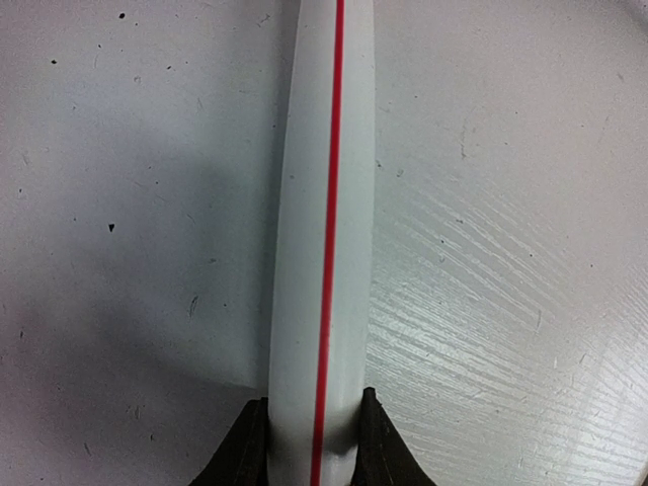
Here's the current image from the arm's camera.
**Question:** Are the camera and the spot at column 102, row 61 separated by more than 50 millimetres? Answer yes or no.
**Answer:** yes

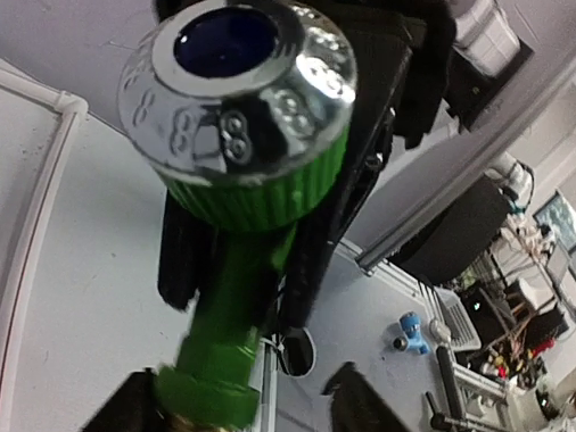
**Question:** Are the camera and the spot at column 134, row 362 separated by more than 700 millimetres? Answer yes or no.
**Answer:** no

